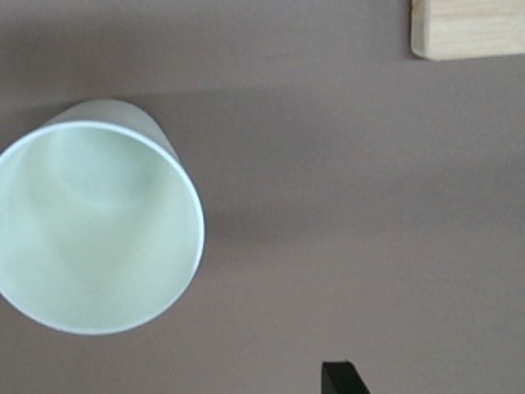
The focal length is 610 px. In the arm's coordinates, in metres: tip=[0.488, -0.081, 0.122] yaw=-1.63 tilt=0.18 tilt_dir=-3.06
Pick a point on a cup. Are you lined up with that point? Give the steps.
Cup: at (89, 210)
Spot straight below the gripper: (147, 225)
Gap right in the image ~ -0.026 m
Gap up in the image ~ 0.000 m
Image right, in the arm's axes = (cos(yaw), sin(yaw)) = (cos(-1.63), sin(-1.63)) = (-0.059, -0.998)
Image up, in the arm's axes = (-sin(yaw), cos(yaw)) = (0.998, -0.059)
Move = gap right * image right + gap up * image up = -0.026 * (-0.059, -0.998) + 0.000 * (0.998, -0.059) = (0.002, 0.026) m
Target = tip + move = (0.488, -0.081) + (0.002, 0.026) = (0.490, -0.055) m
Distance to move = sqrt(0.002**2 + 0.026**2) = 0.026 m
Lined up (within 0.02 m)? 0.026 >= 0.02, so no
